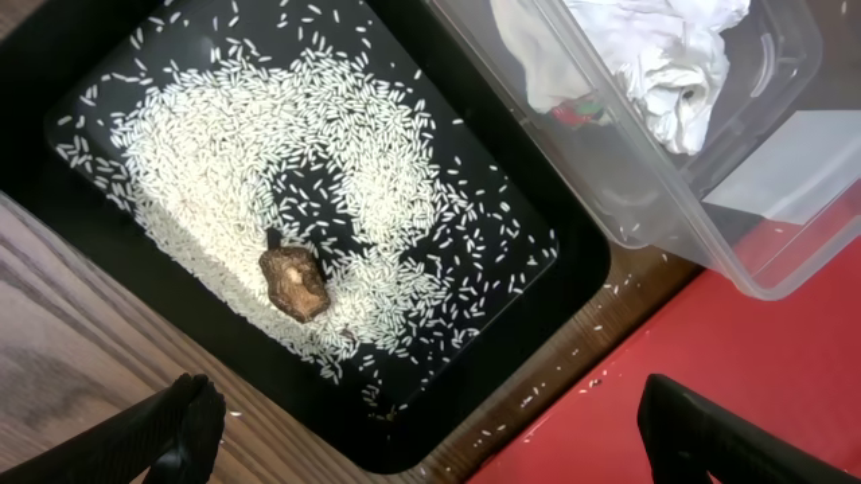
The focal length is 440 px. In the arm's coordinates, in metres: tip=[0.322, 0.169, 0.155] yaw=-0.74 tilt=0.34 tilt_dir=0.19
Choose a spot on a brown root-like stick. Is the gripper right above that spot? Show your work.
Brown root-like stick: at (288, 264)
Where the gripper would land: (370, 249)
Offset right in the image ≈ -0.043 m
Offset up in the image ≈ -0.003 m
Image right, in the arm's axes = (cos(yaw), sin(yaw)) = (cos(-0.74), sin(-0.74)) = (0.738, -0.674)
Image up, in the arm's axes = (-sin(yaw), cos(yaw)) = (0.674, 0.738)
Move = offset right · image right + offset up · image up = -0.043 · (0.738, -0.674) + (-0.003) · (0.674, 0.738) = (-0.034, 0.027) m
Goal = tip + move = (0.322, 0.169) + (-0.034, 0.027) = (0.288, 0.196) m
Distance to move = √((-0.034)² + 0.027²) = 0.043 m
Lined up (within 0.02 m)? 0.043 ≥ 0.02, so no
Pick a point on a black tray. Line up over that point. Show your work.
Black tray: at (70, 34)
Where the gripper would land: (370, 249)
Offset right in the image ≈ -0.128 m
Offset up in the image ≈ 0.102 m
Image right, in the arm's axes = (cos(yaw), sin(yaw)) = (cos(-0.74), sin(-0.74)) = (0.738, -0.674)
Image up, in the arm's axes = (-sin(yaw), cos(yaw)) = (0.674, 0.738)
Move = offset right · image right + offset up · image up = -0.128 · (0.738, -0.674) + 0.102 · (0.674, 0.738) = (-0.026, 0.162) m
Goal = tip + move = (0.322, 0.169) + (-0.026, 0.162) = (0.296, 0.331) m
Distance to move = √((-0.026)² + 0.162²) = 0.164 m
Lined up before moving (within 0.02 m)? 0.164 ≥ 0.02, so no
